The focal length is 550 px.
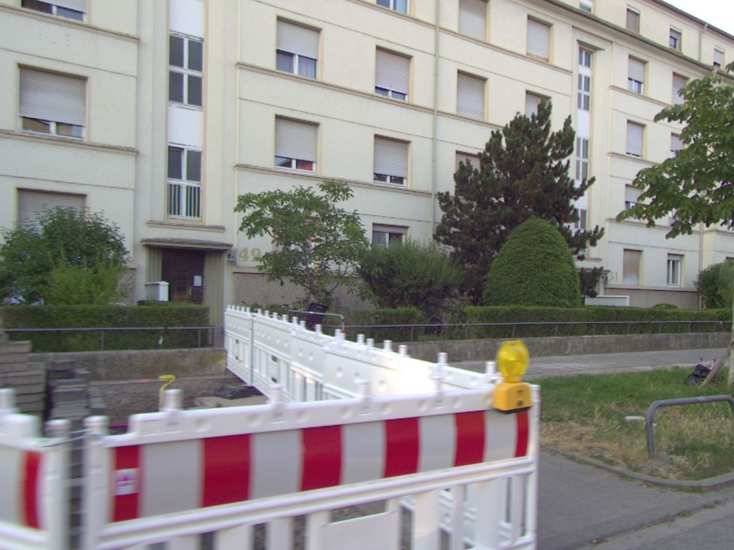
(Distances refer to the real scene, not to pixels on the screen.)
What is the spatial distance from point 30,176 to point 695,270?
2974cm

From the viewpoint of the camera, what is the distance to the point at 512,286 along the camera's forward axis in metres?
16.2

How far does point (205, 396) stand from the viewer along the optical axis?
721cm

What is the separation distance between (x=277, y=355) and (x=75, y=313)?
405cm

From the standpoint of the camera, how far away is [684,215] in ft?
28.0

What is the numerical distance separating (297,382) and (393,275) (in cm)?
901

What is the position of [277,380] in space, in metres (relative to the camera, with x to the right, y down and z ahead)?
(-1.05, 1.19, 6.36)

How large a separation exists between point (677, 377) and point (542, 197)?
810 cm

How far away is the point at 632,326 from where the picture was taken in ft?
53.1

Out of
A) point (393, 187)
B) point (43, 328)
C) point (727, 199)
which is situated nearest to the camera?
point (43, 328)

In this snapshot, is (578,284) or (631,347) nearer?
(631,347)

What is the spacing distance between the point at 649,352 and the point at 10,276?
1557 centimetres

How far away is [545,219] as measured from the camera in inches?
694

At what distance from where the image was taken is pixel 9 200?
13.6m

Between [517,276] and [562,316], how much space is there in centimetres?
205

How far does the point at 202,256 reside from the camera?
16.6 metres

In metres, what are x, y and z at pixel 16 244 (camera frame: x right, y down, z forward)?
(-7.52, -0.62, 11.53)

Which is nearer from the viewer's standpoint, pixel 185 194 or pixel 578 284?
pixel 185 194

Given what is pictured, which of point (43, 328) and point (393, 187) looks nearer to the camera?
point (43, 328)

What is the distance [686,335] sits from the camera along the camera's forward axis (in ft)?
56.8

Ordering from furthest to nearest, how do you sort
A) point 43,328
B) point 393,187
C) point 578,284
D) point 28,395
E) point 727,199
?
point 393,187, point 578,284, point 727,199, point 43,328, point 28,395

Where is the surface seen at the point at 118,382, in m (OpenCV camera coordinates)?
(-3.76, 1.57, 8.10)

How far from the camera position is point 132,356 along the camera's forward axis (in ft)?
28.1
